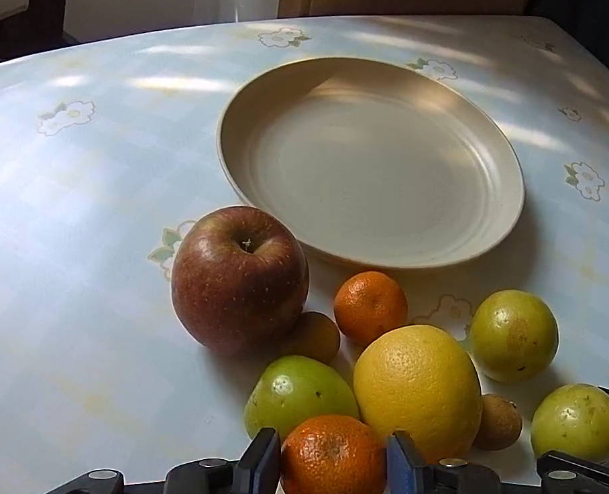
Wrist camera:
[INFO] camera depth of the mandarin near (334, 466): 12.8 centimetres.
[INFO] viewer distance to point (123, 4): 95.5 centimetres.
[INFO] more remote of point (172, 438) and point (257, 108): Point (257, 108).
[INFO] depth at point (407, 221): 30.6 centimetres.
